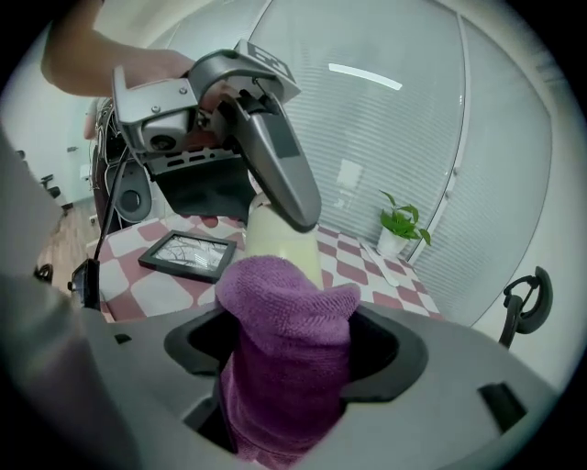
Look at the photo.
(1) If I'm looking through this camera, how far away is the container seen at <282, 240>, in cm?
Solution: ~8.6 centimetres
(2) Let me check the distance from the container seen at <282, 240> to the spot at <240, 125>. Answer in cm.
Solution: ~7.8 centimetres
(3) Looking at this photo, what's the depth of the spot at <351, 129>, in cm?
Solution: ~44.6 centimetres
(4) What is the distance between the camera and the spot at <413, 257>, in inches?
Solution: ~20.1 inches
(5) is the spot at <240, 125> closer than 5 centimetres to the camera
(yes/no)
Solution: no
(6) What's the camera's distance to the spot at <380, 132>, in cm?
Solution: ~41.6 centimetres
